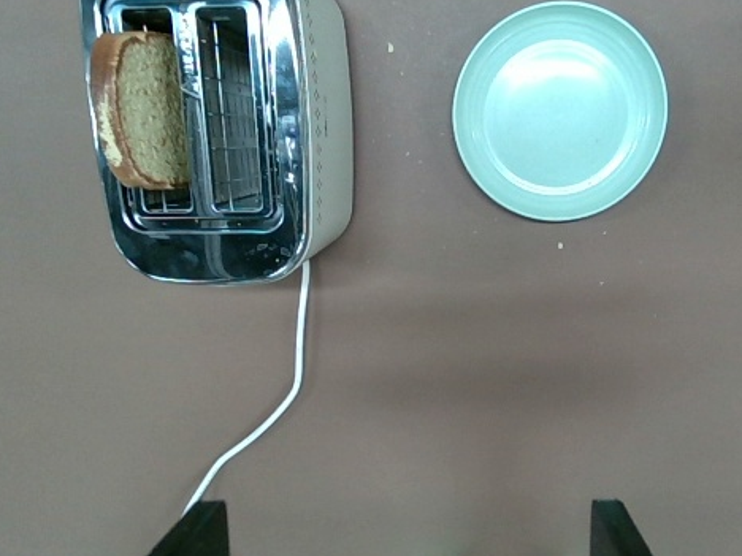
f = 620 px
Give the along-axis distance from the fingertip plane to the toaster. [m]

about 0.267 m

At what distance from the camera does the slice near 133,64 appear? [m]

about 0.397 m

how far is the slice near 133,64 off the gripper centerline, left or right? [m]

0.197 m to the left

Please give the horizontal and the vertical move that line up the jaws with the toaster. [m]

0.120 m to the left, then 0.209 m up

